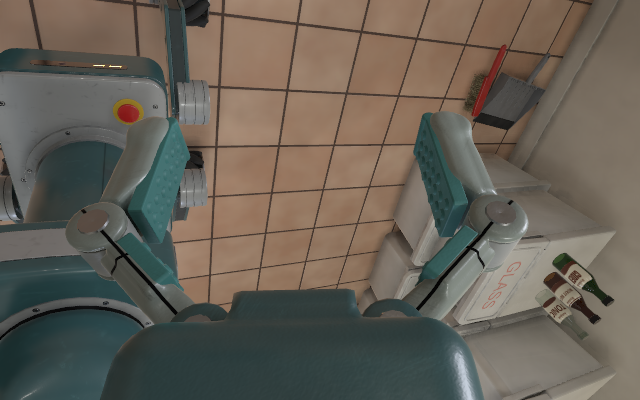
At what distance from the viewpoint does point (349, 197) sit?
165.5 centimetres

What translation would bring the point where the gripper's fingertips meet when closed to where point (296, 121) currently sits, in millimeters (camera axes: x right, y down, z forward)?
(-75, -249, 1219)

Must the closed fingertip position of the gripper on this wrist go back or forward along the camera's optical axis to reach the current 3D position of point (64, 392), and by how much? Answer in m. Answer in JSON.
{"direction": "forward", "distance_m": 0.223}

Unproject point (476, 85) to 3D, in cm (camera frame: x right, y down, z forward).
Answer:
(60.6, -44.4, 151.2)

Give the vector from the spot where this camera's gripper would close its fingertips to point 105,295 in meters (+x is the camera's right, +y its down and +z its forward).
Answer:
(-0.216, 0.119, 0.286)

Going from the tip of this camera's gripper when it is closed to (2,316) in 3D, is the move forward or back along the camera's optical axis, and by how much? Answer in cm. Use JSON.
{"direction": "forward", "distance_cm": 25.5}

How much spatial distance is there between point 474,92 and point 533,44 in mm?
288

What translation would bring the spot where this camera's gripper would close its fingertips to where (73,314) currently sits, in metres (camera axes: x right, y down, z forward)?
(-0.239, 0.134, 0.269)

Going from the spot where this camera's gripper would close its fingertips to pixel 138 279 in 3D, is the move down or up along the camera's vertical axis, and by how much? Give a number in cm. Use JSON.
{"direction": "down", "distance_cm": 3.7}

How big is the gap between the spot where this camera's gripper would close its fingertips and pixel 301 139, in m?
1.287

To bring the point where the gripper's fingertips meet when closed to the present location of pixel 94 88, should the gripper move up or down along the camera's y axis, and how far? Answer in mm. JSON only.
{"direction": "up", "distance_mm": 159}

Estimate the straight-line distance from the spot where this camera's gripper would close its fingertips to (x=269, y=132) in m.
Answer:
1.235

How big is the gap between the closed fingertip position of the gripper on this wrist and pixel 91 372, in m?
0.361

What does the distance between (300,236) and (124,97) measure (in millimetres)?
1112

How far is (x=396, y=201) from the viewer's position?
1.783m

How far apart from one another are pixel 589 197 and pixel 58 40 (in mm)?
1872

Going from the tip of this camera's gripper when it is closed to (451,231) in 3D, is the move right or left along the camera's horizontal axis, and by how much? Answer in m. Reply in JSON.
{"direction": "right", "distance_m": 0.040}

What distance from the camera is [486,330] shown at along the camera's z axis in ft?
4.949

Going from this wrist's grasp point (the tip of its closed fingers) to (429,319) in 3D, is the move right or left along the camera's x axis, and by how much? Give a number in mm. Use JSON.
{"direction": "right", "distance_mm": 23}

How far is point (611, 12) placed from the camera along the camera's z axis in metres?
1.450
